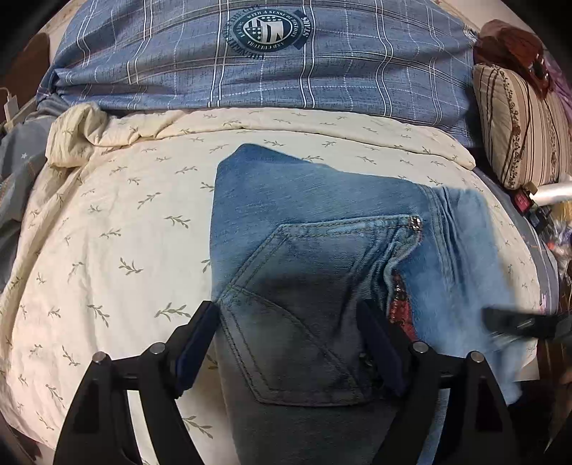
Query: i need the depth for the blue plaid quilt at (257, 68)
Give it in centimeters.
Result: roughly 27.4 centimeters
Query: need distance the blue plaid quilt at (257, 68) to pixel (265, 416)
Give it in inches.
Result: roughly 16.6 inches
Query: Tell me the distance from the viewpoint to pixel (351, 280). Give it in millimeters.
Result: roughly 110 millimeters
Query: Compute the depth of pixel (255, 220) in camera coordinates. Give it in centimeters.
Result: roughly 12.3 centimeters
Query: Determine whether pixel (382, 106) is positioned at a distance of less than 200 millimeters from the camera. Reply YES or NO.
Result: NO
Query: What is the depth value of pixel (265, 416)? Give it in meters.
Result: roughly 0.078 meters
